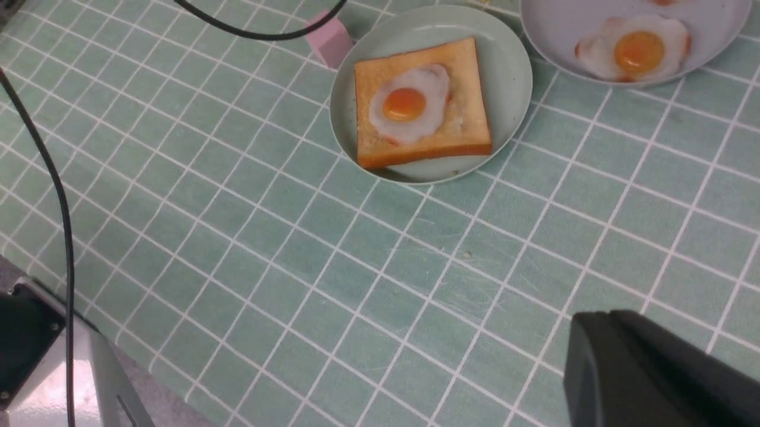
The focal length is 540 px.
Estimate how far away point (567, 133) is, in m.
0.461
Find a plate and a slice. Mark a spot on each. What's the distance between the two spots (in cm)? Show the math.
Plate: at (560, 21), depth ≈ 49.5 cm
Slice: at (460, 138), depth ≈ 46.1 cm
Difference across the image ≈ 14.7 cm
Depth difference = 49.5 - 46.1 = 3.4 cm
Distance = sqrt(difference across the image^2 + depth difference^2) = sqrt(14.7^2 + 3.4^2) = 15.1 cm
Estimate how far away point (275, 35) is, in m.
0.589
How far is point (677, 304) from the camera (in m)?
0.390
